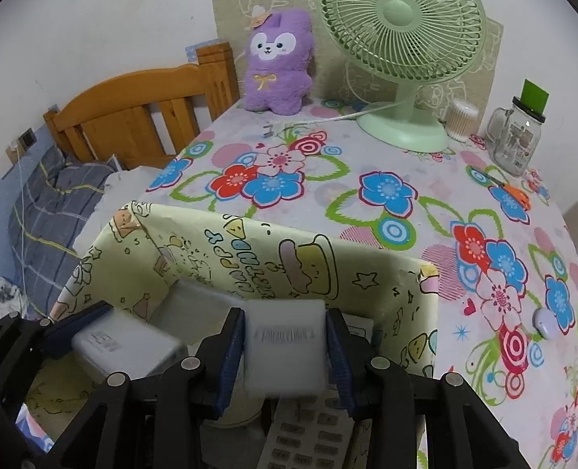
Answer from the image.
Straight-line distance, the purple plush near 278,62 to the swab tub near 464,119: 35.3 centimetres.
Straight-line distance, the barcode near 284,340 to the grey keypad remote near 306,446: 6.3 centimetres.
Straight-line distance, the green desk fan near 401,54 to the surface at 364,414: 34.1 centimetres.
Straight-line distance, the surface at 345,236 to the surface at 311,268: 12.2 centimetres.
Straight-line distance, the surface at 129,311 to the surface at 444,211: 33.7 centimetres.
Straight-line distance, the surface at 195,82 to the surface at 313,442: 64.4 centimetres.
